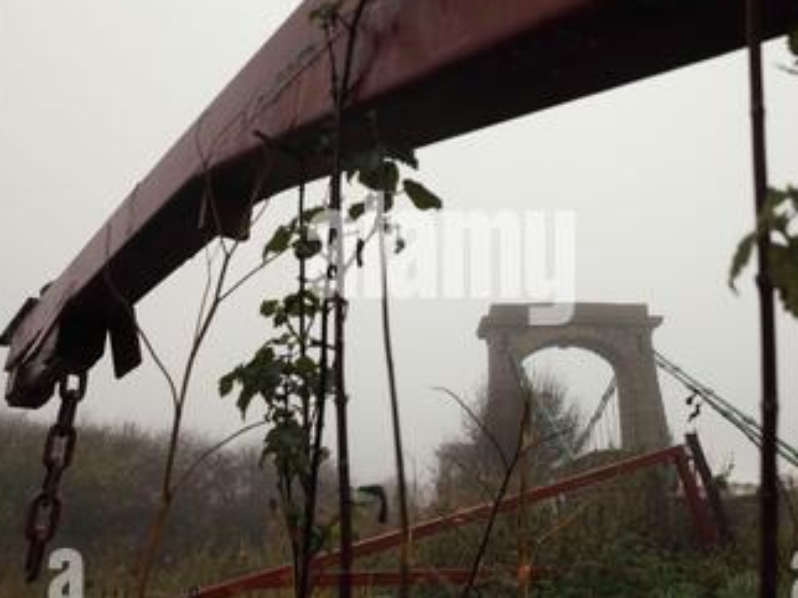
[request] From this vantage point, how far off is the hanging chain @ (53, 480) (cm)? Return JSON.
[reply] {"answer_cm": 179.8}
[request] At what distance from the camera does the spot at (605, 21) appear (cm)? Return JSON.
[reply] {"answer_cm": 92.1}
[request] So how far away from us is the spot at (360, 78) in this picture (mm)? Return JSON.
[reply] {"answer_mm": 1161}
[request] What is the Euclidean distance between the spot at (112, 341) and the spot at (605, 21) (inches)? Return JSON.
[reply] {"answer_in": 64.5}
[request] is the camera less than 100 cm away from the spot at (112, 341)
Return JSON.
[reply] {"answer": false}
